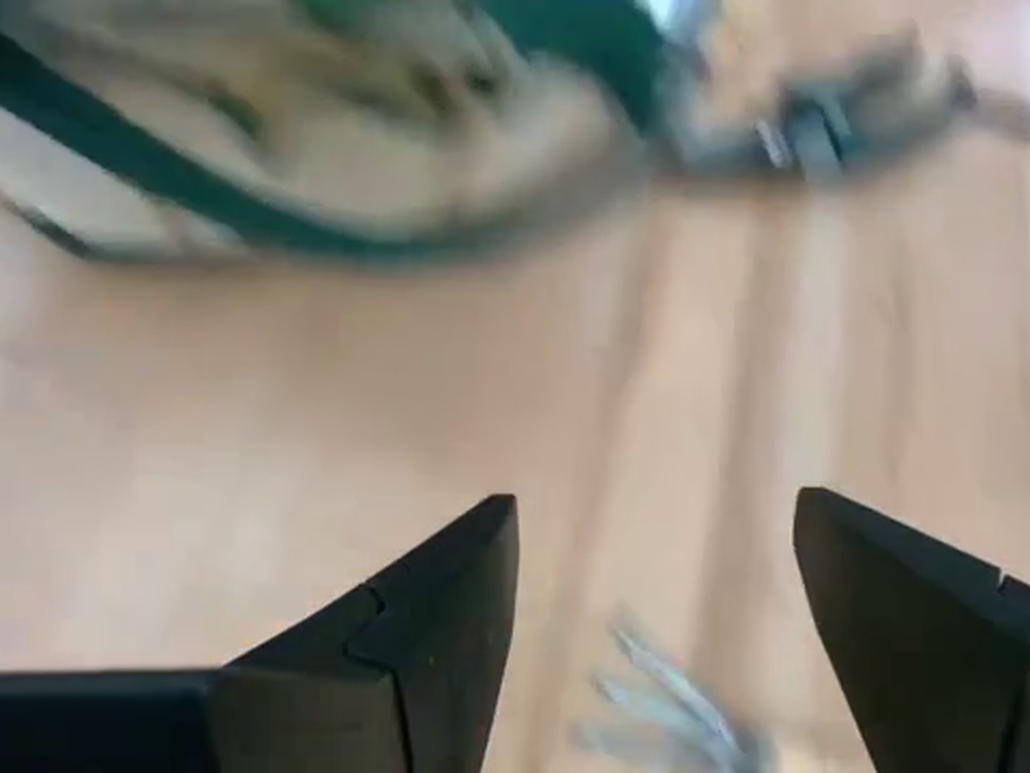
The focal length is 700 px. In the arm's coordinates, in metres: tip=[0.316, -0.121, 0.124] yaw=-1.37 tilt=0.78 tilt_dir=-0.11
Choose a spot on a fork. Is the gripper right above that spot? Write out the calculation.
Fork: pixel (659, 698)
Going straight down, the gripper lands at: (502, 597)
Gap right in the image: about 0.054 m
Gap up in the image: about -0.031 m
Image right, in the arm's axes = (cos(yaw), sin(yaw)) = (cos(-1.37), sin(-1.37)) = (0.199, -0.980)
Image up, in the arm's axes = (-sin(yaw), cos(yaw)) = (0.980, 0.199)
Move = gap right * image right + gap up * image up = 0.054 * (0.199, -0.980) + (-0.031) * (0.980, 0.199) = (-0.020, -0.059) m
Goal = tip + move = (0.316, -0.121) + (-0.020, -0.059) = (0.296, -0.180) m
Distance to move = sqrt((-0.020)^2 + (-0.059)^2) = 0.062 m
Lined up (within 0.02 m)? 0.062 >= 0.02, so no
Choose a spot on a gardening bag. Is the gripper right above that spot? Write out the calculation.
Gardening bag: pixel (325, 129)
Going straight down, the gripper lands at: (502, 597)
Gap right in the image: about -0.079 m
Gap up in the image: about 0.174 m
Image right, in the arm's axes = (cos(yaw), sin(yaw)) = (cos(-1.37), sin(-1.37)) = (0.199, -0.980)
Image up, in the arm's axes = (-sin(yaw), cos(yaw)) = (0.980, 0.199)
Move = gap right * image right + gap up * image up = -0.079 * (0.199, -0.980) + 0.174 * (0.980, 0.199) = (0.155, 0.112) m
Goal = tip + move = (0.316, -0.121) + (0.155, 0.112) = (0.471, -0.009) m
Distance to move = sqrt(0.155^2 + 0.112^2) = 0.191 m
Lined up (within 0.02 m)? 0.191 >= 0.02, so no
